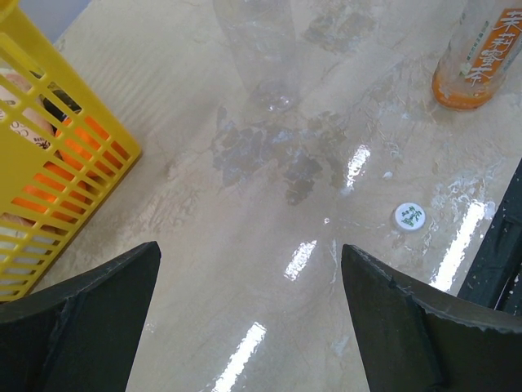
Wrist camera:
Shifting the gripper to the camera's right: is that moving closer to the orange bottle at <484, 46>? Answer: Yes
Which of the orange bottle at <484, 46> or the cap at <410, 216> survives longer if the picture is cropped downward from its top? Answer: The cap
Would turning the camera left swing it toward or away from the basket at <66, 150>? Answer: Toward
